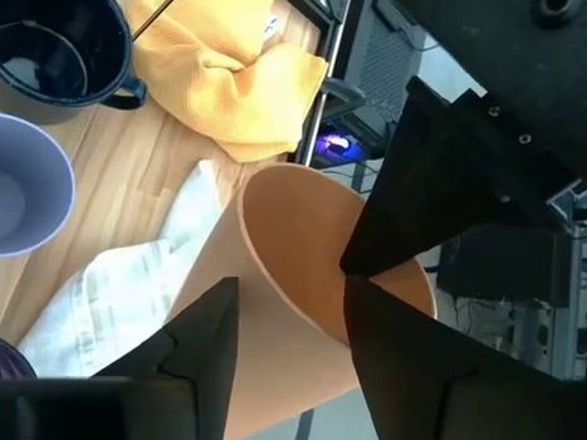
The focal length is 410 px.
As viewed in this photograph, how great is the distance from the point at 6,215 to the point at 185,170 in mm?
194

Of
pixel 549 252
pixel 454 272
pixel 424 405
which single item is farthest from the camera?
pixel 454 272

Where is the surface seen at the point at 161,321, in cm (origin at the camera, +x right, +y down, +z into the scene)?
(-12.8, 9.8, 38.5)

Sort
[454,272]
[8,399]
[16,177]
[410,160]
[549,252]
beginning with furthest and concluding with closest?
[454,272]
[549,252]
[16,177]
[410,160]
[8,399]

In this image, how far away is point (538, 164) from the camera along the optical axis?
10.9cm

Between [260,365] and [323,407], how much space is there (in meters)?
1.90

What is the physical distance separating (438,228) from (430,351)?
0.07m

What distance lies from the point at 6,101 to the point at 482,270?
2393 millimetres

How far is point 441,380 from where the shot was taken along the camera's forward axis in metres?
0.06

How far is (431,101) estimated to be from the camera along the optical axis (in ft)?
0.40

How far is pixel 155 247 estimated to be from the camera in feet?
1.32

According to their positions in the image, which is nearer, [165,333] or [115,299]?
[165,333]

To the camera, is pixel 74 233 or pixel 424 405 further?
pixel 74 233

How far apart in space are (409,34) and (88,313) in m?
1.04

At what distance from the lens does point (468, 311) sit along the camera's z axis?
2.63 metres

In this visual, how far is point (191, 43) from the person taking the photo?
1.277ft

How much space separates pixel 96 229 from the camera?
39.4cm

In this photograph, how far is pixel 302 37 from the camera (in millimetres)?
577

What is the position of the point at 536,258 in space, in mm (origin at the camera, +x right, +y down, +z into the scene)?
(1190, 190, 2118)

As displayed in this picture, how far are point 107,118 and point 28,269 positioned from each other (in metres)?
0.17

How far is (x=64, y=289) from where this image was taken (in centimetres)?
34.8

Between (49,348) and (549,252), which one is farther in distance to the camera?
(549,252)

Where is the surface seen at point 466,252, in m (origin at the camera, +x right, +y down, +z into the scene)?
(0.970, 0.182, 2.394)
